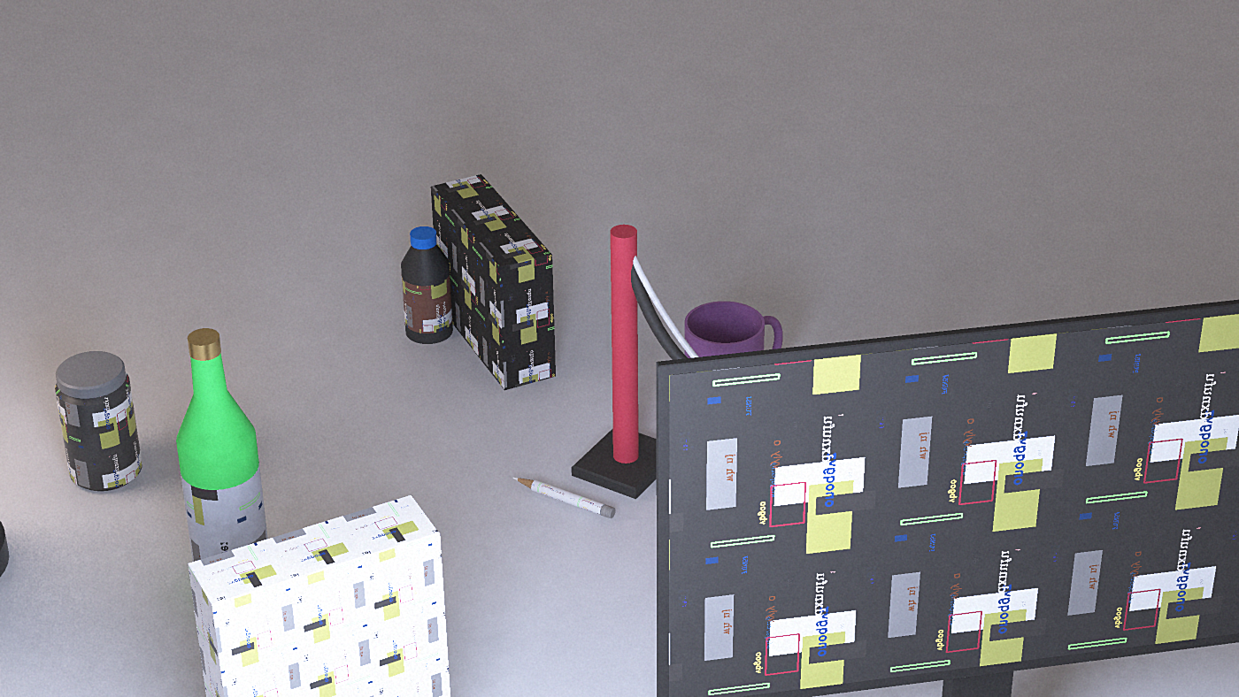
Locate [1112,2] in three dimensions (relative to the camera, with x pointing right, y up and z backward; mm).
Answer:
(724, 508, -3531)

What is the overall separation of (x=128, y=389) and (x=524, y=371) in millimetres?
448

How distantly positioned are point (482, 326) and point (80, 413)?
18.58 inches

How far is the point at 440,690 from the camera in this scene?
2094 mm

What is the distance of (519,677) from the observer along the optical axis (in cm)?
230.4

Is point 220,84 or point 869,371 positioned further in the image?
point 220,84

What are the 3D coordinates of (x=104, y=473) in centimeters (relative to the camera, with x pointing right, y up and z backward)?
(-54.3, -13.2, -254.0)

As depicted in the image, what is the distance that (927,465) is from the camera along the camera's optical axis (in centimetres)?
195.2

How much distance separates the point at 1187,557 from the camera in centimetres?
205.8

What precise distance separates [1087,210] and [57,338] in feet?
4.18

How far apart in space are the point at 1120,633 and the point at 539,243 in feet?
2.80

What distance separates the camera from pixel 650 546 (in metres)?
2.47

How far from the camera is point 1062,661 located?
6.888ft

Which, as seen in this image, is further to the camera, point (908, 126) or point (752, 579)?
point (908, 126)

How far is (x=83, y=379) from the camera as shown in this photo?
2495 millimetres

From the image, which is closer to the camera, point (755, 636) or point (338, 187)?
point (755, 636)

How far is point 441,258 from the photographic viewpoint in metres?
2.75
